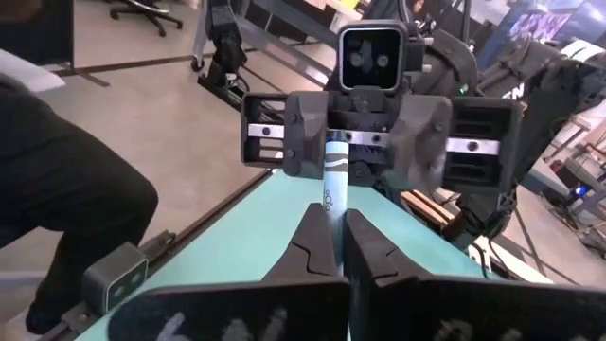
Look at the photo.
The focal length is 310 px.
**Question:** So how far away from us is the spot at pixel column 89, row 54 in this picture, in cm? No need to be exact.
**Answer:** 203

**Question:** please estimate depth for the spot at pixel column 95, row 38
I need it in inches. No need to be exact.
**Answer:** 87

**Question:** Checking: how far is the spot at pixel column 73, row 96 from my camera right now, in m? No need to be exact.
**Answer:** 1.67

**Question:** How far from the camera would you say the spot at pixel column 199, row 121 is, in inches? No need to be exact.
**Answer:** 80

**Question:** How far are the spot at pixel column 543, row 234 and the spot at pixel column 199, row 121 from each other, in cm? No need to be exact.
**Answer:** 357

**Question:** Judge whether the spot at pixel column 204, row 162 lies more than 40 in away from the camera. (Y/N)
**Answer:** Y

